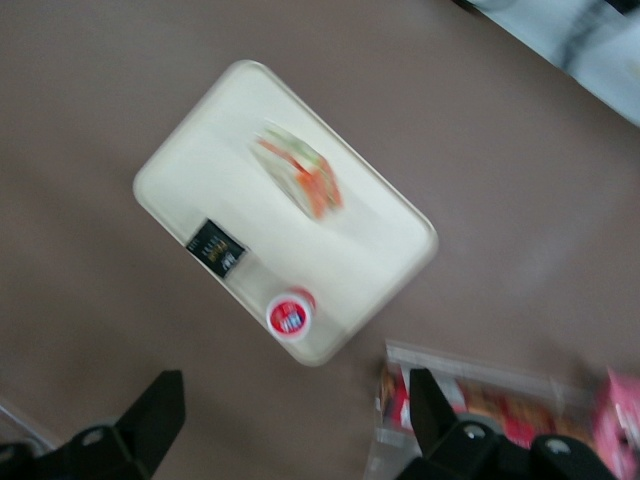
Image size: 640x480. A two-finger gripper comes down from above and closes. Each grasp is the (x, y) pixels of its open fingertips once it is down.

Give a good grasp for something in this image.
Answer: [[203, 268], [236, 228]]

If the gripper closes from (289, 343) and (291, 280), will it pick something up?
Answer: Yes

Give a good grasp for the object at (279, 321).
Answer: [[268, 293], [315, 331]]

